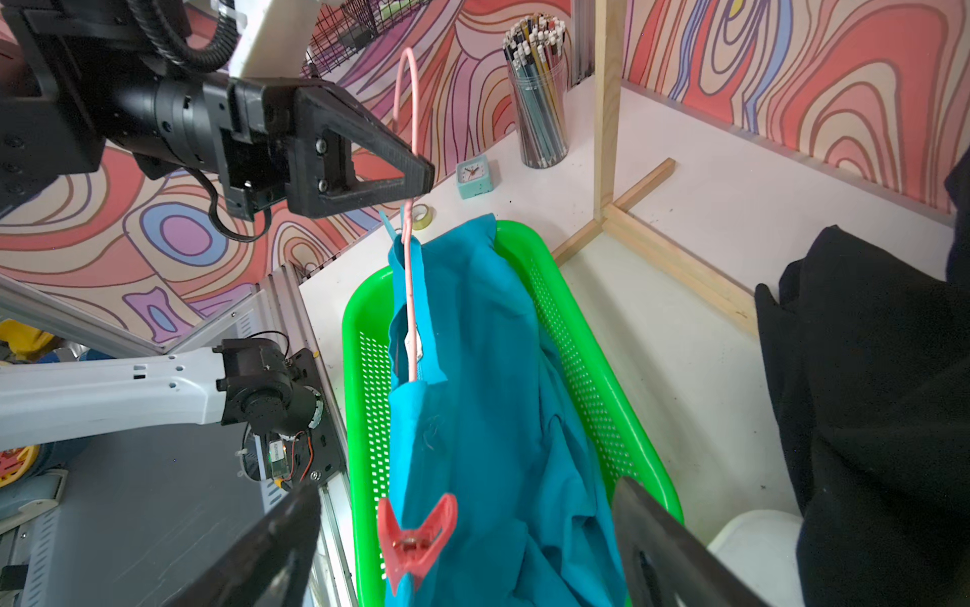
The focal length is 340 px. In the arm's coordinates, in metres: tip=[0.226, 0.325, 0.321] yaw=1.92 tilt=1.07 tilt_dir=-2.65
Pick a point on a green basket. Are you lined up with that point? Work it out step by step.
Green basket: at (628, 456)
Going straight down, the gripper lands at: (541, 532)
Error right in the image ~ 0.078 m
Error up in the image ~ 0.051 m
Image right, in the arm's axes = (cos(yaw), sin(yaw)) = (cos(1.92), sin(1.92)) = (-0.342, 0.940)
Image up, in the arm's axes = (-sin(yaw), cos(yaw)) = (-0.940, -0.342)
Move = error right * image right + error up * image up = 0.078 * (-0.342, 0.940) + 0.051 * (-0.940, -0.342) = (-0.075, 0.056) m
Target = tip + move = (0.226, 0.325) + (-0.075, 0.056) = (0.151, 0.381) m
Distance to move = sqrt((-0.075)**2 + 0.056**2) = 0.094 m
Lined up (within 0.02 m)? 0.094 >= 0.02, so no
